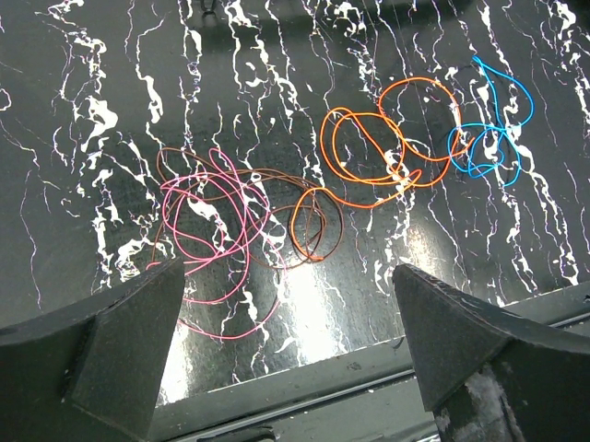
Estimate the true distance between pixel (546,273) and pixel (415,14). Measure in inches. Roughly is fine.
14
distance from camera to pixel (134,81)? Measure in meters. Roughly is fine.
0.37
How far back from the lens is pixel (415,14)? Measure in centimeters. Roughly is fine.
44
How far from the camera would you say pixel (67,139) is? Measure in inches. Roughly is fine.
14
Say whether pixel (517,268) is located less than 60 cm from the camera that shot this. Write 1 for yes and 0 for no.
1
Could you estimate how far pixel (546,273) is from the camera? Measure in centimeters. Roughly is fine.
42
